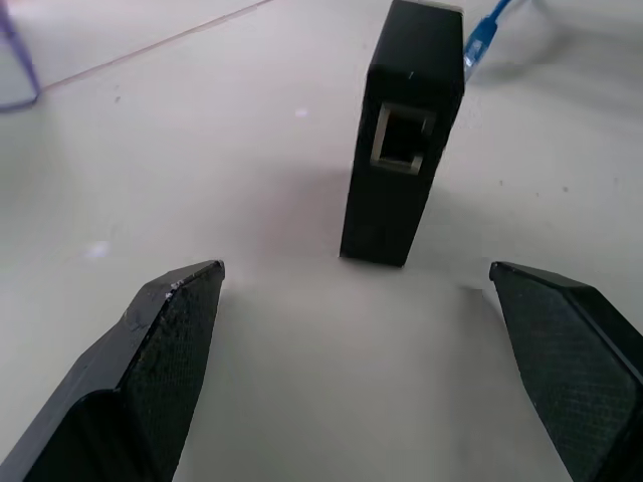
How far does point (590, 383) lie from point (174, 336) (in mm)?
70

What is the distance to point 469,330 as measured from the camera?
101mm

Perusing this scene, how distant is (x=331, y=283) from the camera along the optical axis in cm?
10.9

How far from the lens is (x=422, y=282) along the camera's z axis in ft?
0.361

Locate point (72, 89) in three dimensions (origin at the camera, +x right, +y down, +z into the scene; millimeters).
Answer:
(-107, -66, 167)

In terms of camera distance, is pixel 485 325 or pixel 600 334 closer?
pixel 600 334

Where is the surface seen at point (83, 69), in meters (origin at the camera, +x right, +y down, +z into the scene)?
(-0.108, -0.079, 0.177)

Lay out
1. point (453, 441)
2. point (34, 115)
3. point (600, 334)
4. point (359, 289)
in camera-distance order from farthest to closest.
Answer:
point (34, 115) → point (359, 289) → point (453, 441) → point (600, 334)

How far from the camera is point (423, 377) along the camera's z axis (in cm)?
9.3

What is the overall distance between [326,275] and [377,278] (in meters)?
0.014

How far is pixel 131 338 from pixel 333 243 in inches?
2.59

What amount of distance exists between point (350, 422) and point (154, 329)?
4.8cm

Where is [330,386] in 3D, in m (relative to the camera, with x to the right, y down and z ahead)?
(0.002, 0.033, 0.091)

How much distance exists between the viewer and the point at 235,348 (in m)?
0.096

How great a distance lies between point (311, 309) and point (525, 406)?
2.14 inches

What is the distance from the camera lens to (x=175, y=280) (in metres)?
0.077

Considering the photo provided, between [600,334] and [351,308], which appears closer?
[600,334]

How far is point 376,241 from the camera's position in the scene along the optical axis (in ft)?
0.345

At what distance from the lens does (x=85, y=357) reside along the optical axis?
0.061 m

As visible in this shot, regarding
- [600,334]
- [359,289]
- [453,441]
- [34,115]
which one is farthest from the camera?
[34,115]

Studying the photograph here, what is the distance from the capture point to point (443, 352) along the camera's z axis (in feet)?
0.319

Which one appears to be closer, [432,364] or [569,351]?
[569,351]

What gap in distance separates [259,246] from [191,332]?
4.1 cm
